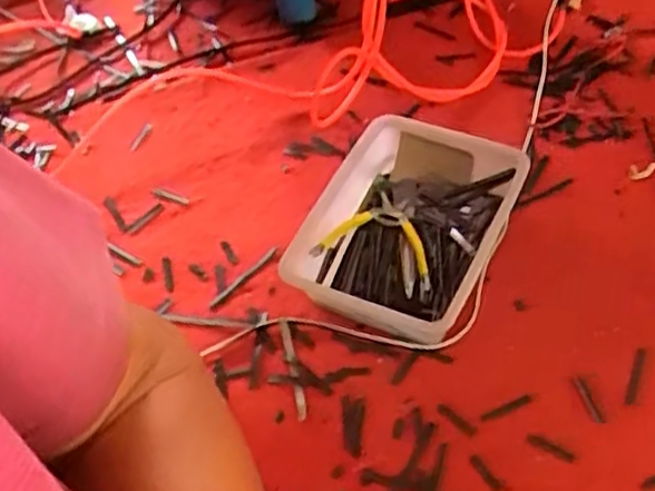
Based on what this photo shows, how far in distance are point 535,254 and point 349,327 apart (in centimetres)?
22.7

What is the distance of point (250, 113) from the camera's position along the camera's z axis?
119.4cm

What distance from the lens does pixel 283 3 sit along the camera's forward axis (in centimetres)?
129.7

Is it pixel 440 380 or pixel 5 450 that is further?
pixel 440 380

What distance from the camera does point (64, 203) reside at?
316mm

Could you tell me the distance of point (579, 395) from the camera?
2.534ft

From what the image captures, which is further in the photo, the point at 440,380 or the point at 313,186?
the point at 313,186

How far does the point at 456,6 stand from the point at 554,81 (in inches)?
7.13

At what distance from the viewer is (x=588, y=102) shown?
97.8 cm

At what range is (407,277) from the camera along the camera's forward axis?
858mm

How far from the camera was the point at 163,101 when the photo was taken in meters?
1.243

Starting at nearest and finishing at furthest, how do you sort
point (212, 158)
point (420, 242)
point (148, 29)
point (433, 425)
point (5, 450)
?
point (5, 450)
point (433, 425)
point (420, 242)
point (212, 158)
point (148, 29)

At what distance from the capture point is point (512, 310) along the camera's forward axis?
0.826 meters

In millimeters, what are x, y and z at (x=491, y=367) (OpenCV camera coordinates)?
(176, 131, 803)

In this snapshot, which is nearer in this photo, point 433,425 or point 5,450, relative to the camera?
point 5,450

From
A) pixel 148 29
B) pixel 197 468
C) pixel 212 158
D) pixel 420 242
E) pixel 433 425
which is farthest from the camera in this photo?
pixel 148 29

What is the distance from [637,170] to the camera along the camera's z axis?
90.3 cm

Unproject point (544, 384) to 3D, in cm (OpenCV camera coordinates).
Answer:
(22.8, 14.7, 78.7)

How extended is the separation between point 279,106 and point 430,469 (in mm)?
598

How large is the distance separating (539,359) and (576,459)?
0.367 ft

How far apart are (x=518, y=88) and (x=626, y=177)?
22.8 centimetres

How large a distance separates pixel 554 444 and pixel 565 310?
151 millimetres

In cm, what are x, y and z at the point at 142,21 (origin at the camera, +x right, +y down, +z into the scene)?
(-33.4, -40.5, 139.3)
